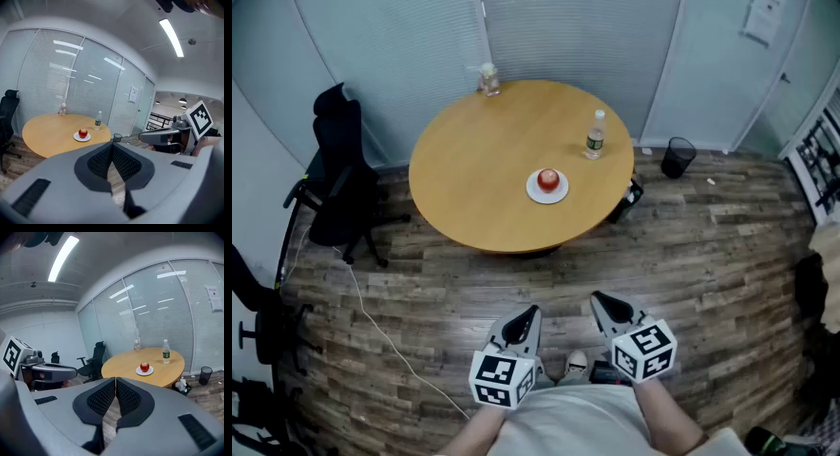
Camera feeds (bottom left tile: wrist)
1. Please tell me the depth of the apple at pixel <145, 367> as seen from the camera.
0.47m
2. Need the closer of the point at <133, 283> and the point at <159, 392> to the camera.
The point at <159, 392>
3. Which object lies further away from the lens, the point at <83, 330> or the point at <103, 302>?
The point at <83, 330>
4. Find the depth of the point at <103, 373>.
0.65m
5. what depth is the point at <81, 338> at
2.58m
